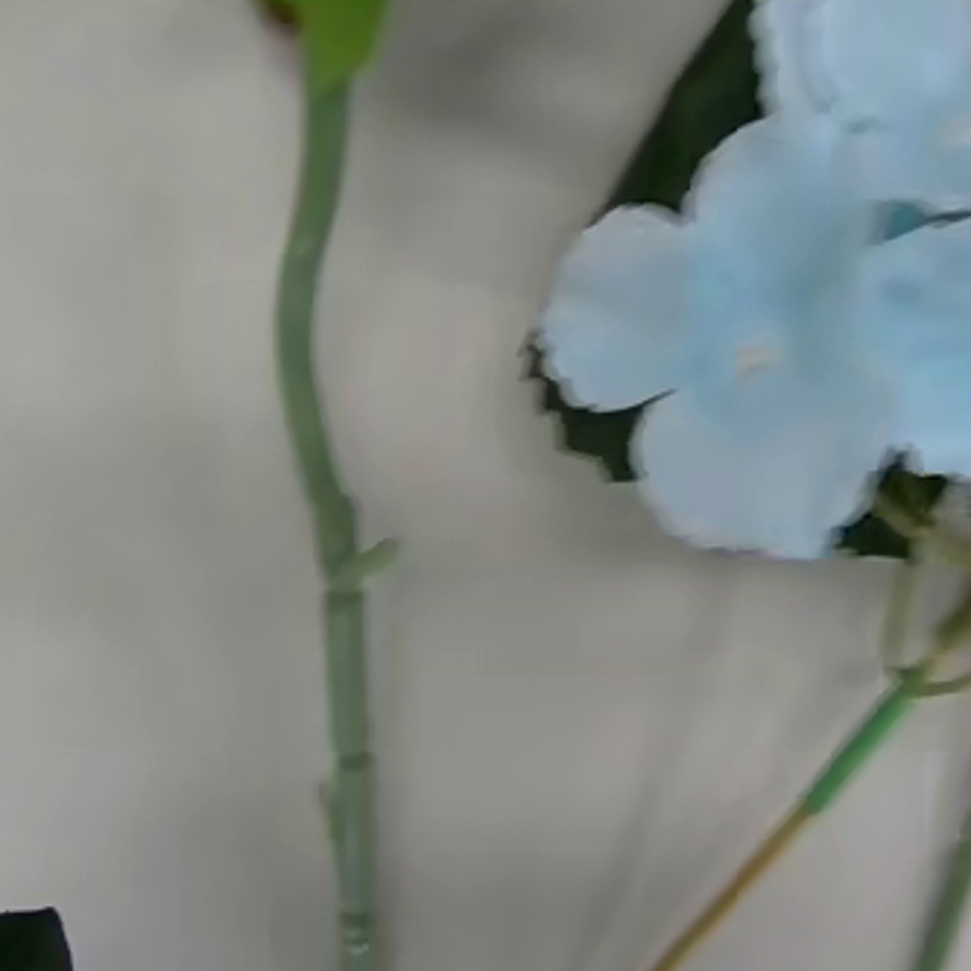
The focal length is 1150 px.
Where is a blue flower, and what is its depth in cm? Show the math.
Location: (744, 329)
Opposite edges: (697, 178), (725, 546)
Size in the image = √((725 − 697)² + (546 − 178)²) = 369 px
True size ≈ 4.2 cm
Depth = focal length × true size / size in the image = 1150 × 4.2 / 369 = 13.1 cm
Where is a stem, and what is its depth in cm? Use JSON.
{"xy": [326, 121], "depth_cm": 12.7}
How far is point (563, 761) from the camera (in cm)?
19.9
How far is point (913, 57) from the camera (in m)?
0.14
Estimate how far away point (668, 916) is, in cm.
21.7
